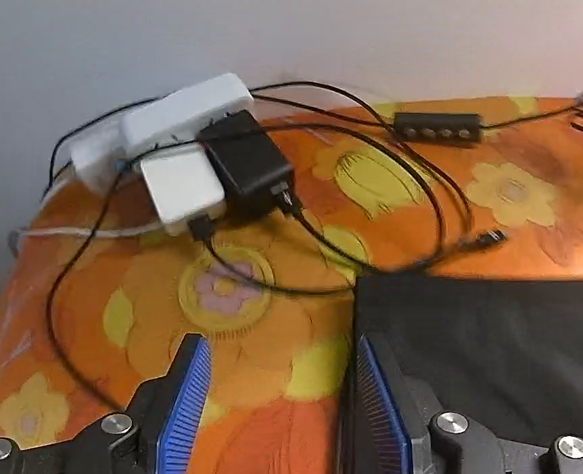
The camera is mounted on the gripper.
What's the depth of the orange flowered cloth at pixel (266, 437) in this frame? 17.8 centimetres
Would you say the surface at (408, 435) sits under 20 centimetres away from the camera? yes
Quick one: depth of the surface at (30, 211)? 42.6 centimetres
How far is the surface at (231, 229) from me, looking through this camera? 26.6 centimetres
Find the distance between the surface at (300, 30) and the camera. 27.8 centimetres
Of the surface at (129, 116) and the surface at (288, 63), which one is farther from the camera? the surface at (288, 63)
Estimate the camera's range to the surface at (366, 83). 31.1 centimetres
